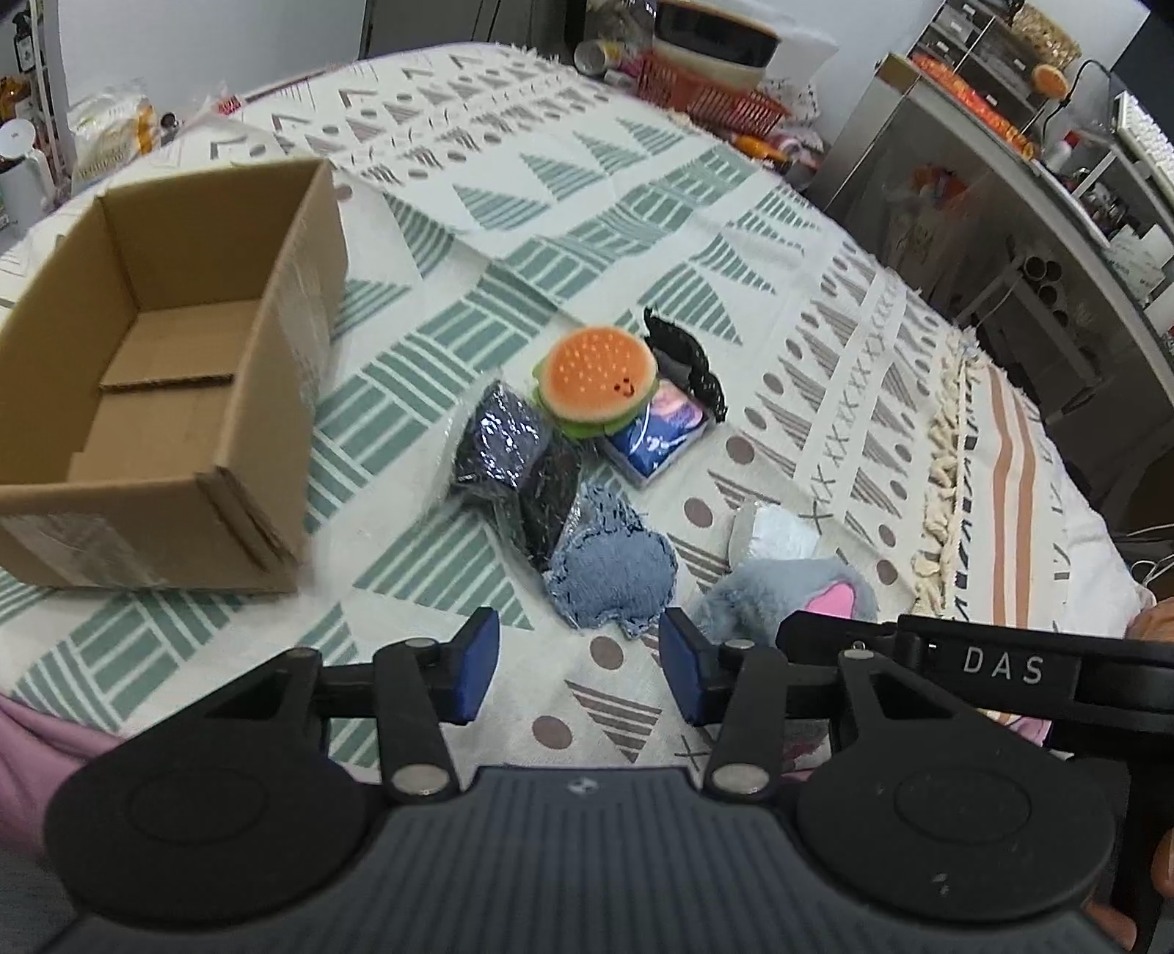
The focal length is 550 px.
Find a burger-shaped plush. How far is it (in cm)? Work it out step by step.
Location: (596, 376)
Opposite edges: (565, 337), (630, 420)
Size in pixels = sqrt((630 - 565)^2 + (420 - 337)^2) = 105 px
Physical size ≈ 4.9 cm
Distance = focal length * physical size / size in pixels = 550 * 4.9 / 105 = 25.7 cm
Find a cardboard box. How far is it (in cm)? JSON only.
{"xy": [165, 349], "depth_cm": 24.0}
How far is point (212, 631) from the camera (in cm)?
18.1
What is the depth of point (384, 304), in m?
0.295
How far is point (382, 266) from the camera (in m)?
0.307
